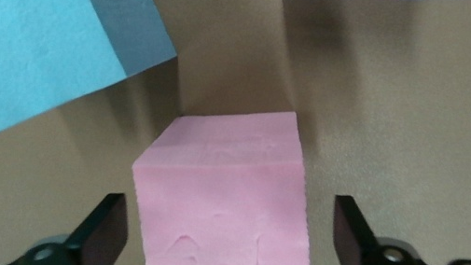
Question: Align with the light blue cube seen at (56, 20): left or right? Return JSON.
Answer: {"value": "left"}

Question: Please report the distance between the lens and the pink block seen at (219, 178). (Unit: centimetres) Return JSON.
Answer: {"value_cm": 13}

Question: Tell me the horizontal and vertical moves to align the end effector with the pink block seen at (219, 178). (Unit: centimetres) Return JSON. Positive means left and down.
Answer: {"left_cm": 0, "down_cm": -3}

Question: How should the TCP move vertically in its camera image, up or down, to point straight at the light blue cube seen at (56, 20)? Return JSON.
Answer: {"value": "up"}

